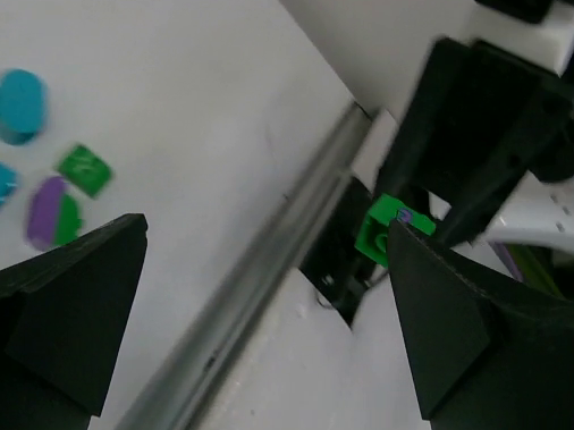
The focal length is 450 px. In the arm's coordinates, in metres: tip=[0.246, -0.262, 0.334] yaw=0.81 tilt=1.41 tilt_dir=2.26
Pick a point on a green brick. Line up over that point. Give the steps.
Green brick: pixel (85, 170)
Going straight down, the gripper lands at: (40, 334)
Error right in the image: about -0.001 m
Error up in the image: about 0.149 m
Image right, in the arm's axes = (cos(yaw), sin(yaw)) = (cos(0.81), sin(0.81)) = (0.689, 0.724)
Image up, in the arm's axes = (-sin(yaw), cos(yaw)) = (-0.724, 0.689)
Move = error right * image right + error up * image up = -0.001 * (0.689, 0.724) + 0.149 * (-0.724, 0.689) = (-0.109, 0.102) m
New position = tip + move = (0.246, -0.262) + (-0.109, 0.102) = (0.137, -0.160) m
Length of the move = sqrt((-0.109)^2 + 0.102^2) = 0.149 m
Lined up to begin with (within 0.02 m)? 0.149 >= 0.02, so no
